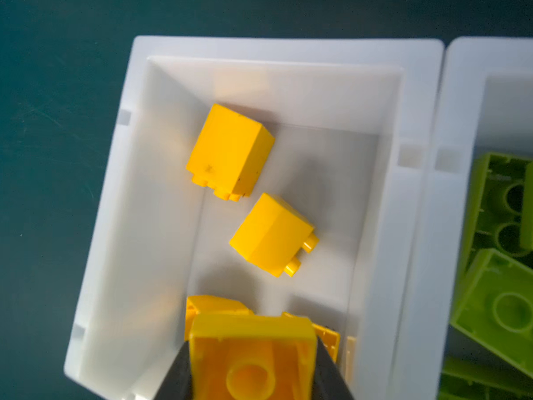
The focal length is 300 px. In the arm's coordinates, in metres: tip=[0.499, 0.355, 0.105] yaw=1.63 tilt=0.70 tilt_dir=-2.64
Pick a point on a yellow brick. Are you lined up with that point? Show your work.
Yellow brick: pixel (250, 398)
Spot straight below the gripper: (250, 367)
Offset right in the image ≈ 0.006 m
Offset up in the image ≈ 0.002 m
Image right, in the arm's axes = (cos(yaw), sin(yaw)) = (cos(1.63), sin(1.63)) = (-0.059, 0.998)
Image up, in the arm's axes = (-sin(yaw), cos(yaw)) = (-0.998, -0.059)
Move = offset right * image right + offset up * image up = 0.006 * (-0.059, 0.998) + 0.002 * (-0.998, -0.059) = (-0.002, 0.006) m
Target = tip + move = (0.499, 0.355) + (-0.002, 0.006) = (0.497, 0.361) m
Length of the move = sqrt((-0.002)^2 + 0.006^2) = 0.006 m
Lined up (within 0.02 m)? 0.006 < 0.02, so yes
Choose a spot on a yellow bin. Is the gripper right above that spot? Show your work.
Yellow bin: pixel (270, 46)
Spot straight below the gripper: (250, 367)
Offset right in the image ≈ 0.005 m
Offset up in the image ≈ 0.110 m
Image right, in the arm's axes = (cos(yaw), sin(yaw)) = (cos(1.63), sin(1.63)) = (-0.059, 0.998)
Image up, in the arm's axes = (-sin(yaw), cos(yaw)) = (-0.998, -0.059)
Move = offset right * image right + offset up * image up = 0.005 * (-0.059, 0.998) + 0.110 * (-0.998, -0.059) = (-0.110, -0.001) m
Target = tip + move = (0.499, 0.355) + (-0.110, -0.001) = (0.389, 0.354) m
Length of the move = sqrt((-0.110)^2 + (-0.001)^2) = 0.110 m
Lined up (within 0.02 m)? 0.110 >= 0.02, so no
